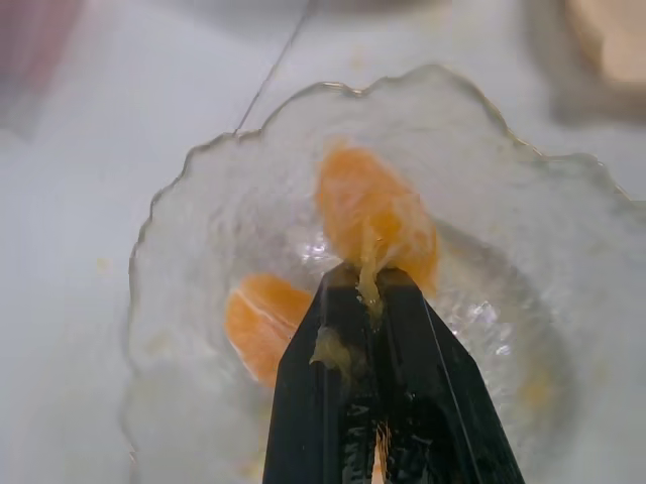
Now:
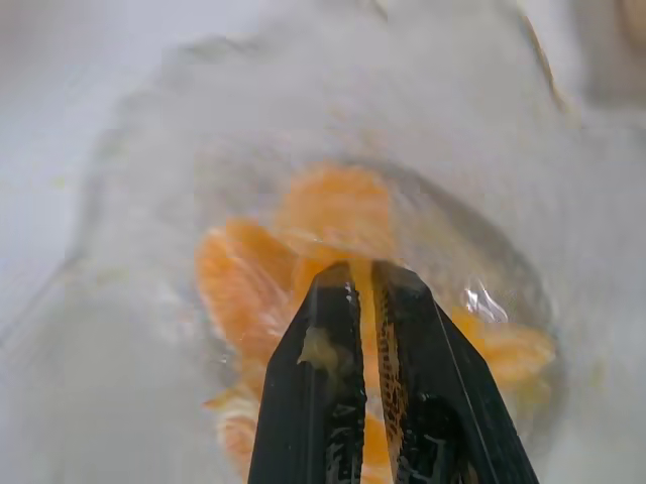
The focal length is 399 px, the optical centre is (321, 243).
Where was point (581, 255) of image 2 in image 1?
[571, 260]
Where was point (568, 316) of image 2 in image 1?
[568, 318]
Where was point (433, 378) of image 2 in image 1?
on the gripper
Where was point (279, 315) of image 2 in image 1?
hidden
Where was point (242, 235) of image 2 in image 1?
[261, 290]
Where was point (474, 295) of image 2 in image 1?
[479, 312]
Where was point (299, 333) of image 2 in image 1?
on the gripper
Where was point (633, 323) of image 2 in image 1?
[630, 317]
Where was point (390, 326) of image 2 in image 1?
on the gripper
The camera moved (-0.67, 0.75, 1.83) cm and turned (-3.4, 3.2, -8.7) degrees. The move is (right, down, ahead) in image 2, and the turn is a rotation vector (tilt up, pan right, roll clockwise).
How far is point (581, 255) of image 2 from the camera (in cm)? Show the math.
Same point in image 1: (571, 260)
Lens distortion: small
Corrected for the turn = (571, 260) rotated by (3.4, -3.2, 8.7) degrees = (537, 271)
Parallax in x = 537 - 581 = -44 px
Pixels from centre = 537 - 321 = 216 px
Depth = (focal length * move right - pixels from centre * move ahead) / parallax = (399 * (-0.67) - 216 * 1.83) / (-44) = (-267.33 - 395.28) / (-44) = -662.61 / (-44) = 15.1 cm
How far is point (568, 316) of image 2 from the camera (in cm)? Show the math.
Same point in image 1: (568, 318)
Lens distortion: small
Corrected for the turn = (568, 318) rotated by (3.4, -3.2, 8.7) degrees = (524, 325)
Parallax in x = 524 - 568 = -44 px
Pixels from centre = 524 - 321 = 203 px
Depth = (focal length * move right - pixels from centre * move ahead) / parallax = (399 * (-0.67) - 203 * 1.83) / (-44) = (-267.33 - 371.49) / (-44) = -638.82 / (-44) = 14.5 cm
